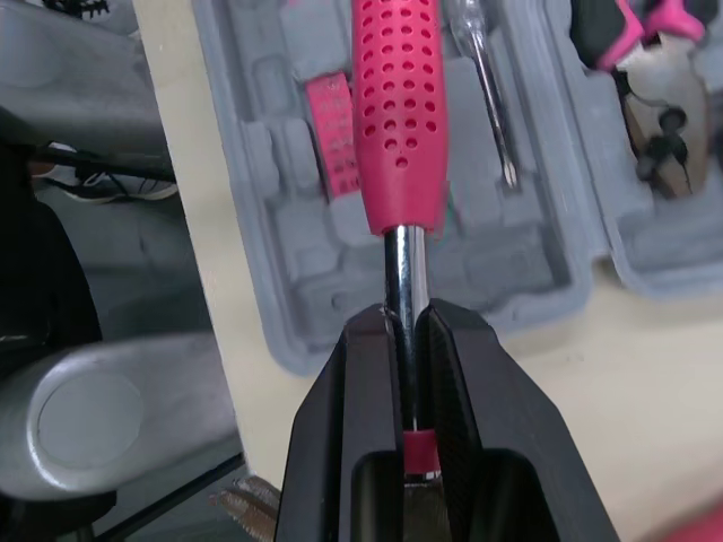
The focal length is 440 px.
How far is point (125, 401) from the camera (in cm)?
25.3
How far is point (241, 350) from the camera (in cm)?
17.7
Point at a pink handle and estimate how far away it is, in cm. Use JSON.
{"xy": [400, 106], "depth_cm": 10.1}
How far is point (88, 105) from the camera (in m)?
0.306
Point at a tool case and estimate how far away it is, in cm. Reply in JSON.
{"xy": [513, 256], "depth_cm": 15.6}
